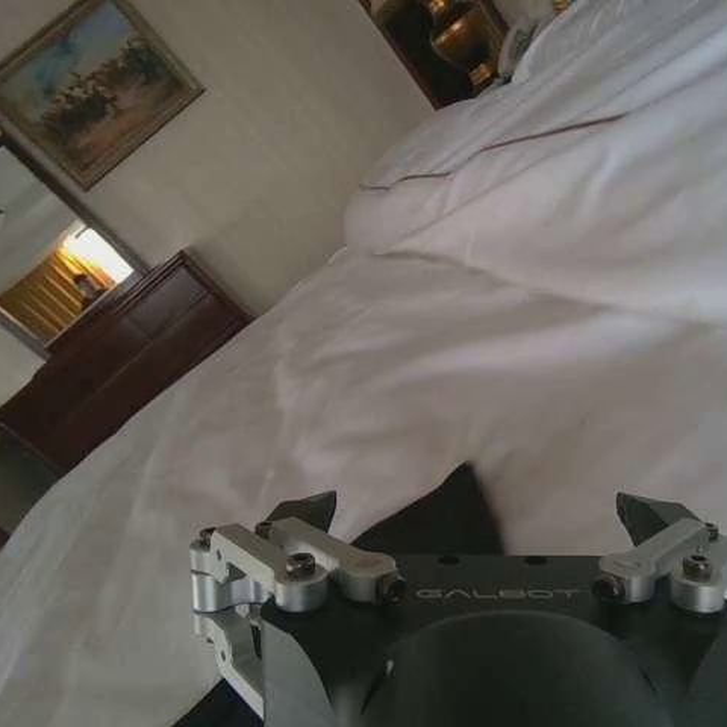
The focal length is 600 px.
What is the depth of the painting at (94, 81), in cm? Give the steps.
Physical size ~ 81.1 cm
Endpoints: (28, 139), (153, 32)
Apparent size = sqrt((153 - 28)**2 + (139 - 32)**2) = 165 px
Distance from the camera = focal length * physical size / apparent size = 600 * 81.1 / 165 = 294.9 cm
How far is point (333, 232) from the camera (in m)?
3.421
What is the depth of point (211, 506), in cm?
62.9
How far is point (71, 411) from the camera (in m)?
2.786
